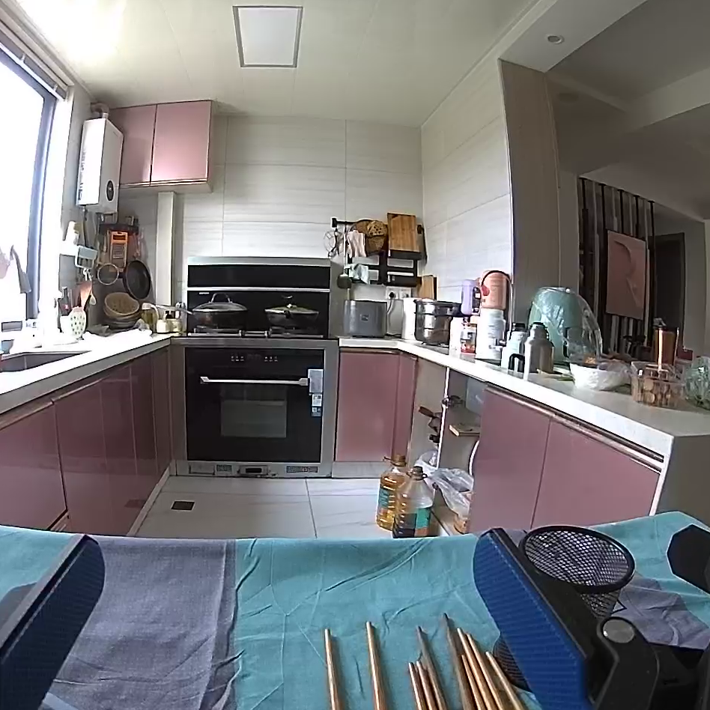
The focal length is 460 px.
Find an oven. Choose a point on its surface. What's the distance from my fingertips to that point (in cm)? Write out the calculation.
Where the fingertips would meet: at (286, 526), depth ≈ 13.1 cm
Oven: at (261, 410), depth ≈ 251.1 cm
Ahead = object depth − fingertip depth = 251.1 − 13.1 = 238.0 cm
Right of the fingertips ≈ -14.3 cm
Down from the fingertips ≈ -1.6 cm
Straight-line distance = √(ahead² + right² + down²) = √(238.0² + (-14.3)² + (-1.6)²) = 238.4 cm
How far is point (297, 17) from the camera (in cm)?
147.7
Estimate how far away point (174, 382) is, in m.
2.456
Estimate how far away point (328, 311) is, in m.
2.757
